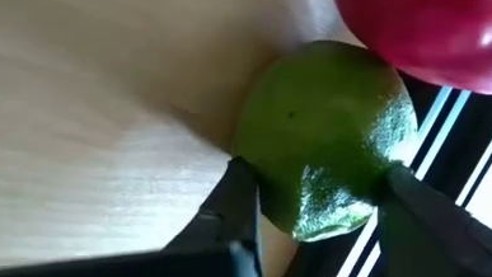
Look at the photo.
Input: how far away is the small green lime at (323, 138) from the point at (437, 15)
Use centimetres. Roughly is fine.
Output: 4 cm
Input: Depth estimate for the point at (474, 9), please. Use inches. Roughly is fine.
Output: 3 in
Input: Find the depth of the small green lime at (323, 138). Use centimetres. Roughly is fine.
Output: 10 cm
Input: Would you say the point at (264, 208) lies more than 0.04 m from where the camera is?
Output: Yep
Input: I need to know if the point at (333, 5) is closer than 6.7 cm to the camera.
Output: Nope
